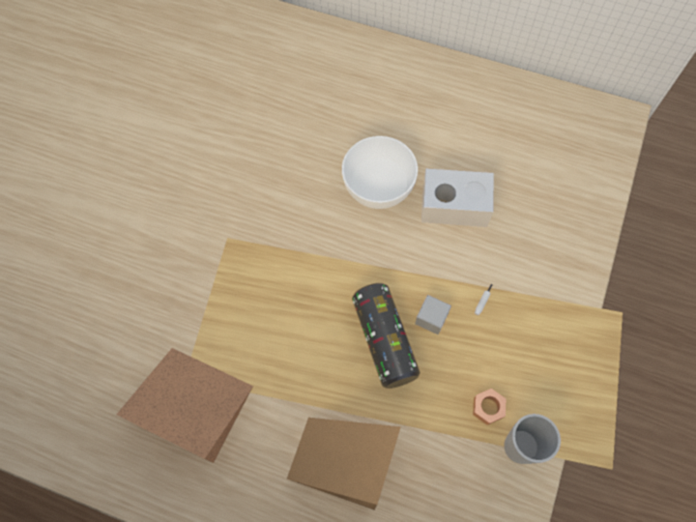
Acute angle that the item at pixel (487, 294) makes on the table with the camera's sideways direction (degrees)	61 degrees
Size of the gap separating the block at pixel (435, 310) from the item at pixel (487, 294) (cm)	3.5cm
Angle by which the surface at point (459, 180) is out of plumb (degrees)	90 degrees
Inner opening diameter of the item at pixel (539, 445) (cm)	5.0cm
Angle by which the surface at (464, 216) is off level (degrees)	90 degrees
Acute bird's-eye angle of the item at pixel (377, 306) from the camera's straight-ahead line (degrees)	15 degrees
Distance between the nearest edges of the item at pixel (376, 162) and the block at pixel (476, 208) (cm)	1.2cm
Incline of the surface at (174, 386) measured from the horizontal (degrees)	26 degrees
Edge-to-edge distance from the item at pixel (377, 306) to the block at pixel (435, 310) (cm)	2.0cm
